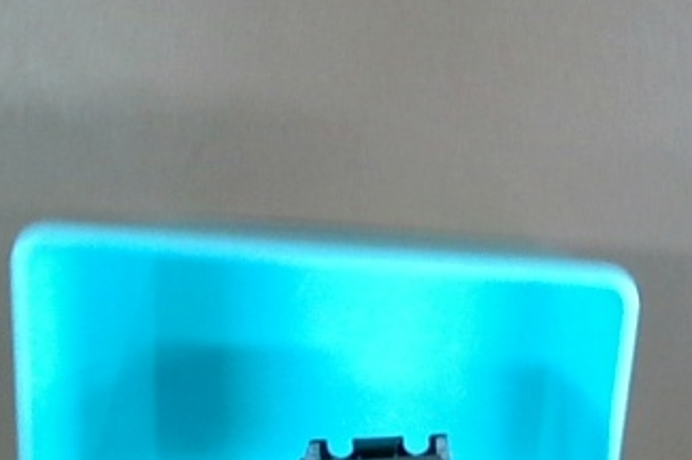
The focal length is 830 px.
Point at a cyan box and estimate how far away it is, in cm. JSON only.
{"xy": [184, 356], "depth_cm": 26.0}
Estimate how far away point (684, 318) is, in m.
0.257
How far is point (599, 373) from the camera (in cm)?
20.4
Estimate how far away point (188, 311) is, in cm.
25.7
